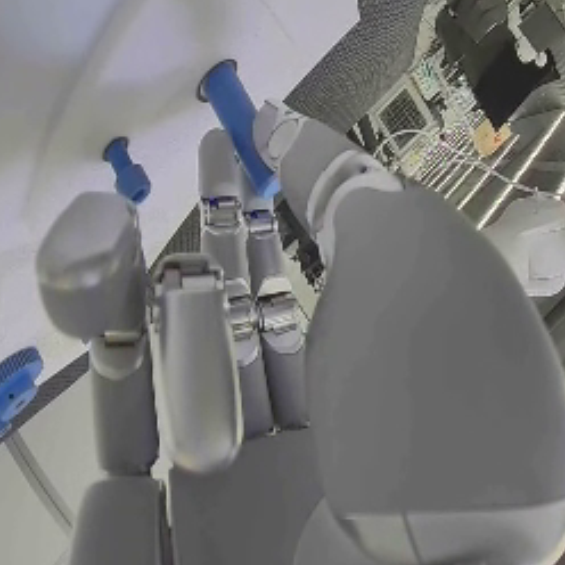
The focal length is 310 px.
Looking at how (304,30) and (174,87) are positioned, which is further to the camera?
(304,30)

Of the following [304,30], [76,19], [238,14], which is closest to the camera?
[76,19]

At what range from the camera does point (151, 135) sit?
122mm

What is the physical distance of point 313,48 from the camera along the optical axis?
16.7 cm

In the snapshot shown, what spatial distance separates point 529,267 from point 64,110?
46.8 centimetres

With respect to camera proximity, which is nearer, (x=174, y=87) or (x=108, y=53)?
(x=108, y=53)

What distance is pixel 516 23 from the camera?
4.555 feet

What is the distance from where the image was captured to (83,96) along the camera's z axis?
0.253ft

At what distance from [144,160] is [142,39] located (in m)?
0.062

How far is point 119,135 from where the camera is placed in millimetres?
106

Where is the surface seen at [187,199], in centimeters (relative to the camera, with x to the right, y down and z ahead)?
(-7.0, -4.7, 21.7)

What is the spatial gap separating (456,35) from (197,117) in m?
1.881

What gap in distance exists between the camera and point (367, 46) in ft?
0.781

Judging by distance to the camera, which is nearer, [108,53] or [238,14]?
[108,53]

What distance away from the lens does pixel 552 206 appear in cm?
30.2

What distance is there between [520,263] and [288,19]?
0.384m

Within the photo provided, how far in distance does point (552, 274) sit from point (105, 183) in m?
0.473

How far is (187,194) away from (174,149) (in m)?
0.064

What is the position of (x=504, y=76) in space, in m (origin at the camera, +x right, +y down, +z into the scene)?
(1.753, -1.310, 1.800)

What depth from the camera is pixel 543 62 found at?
159.4 centimetres

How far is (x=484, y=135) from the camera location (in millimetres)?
2572

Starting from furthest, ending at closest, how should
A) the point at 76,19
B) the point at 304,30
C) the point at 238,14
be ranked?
the point at 304,30 → the point at 238,14 → the point at 76,19

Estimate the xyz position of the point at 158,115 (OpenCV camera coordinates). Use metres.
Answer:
(-0.053, -0.054, 0.115)
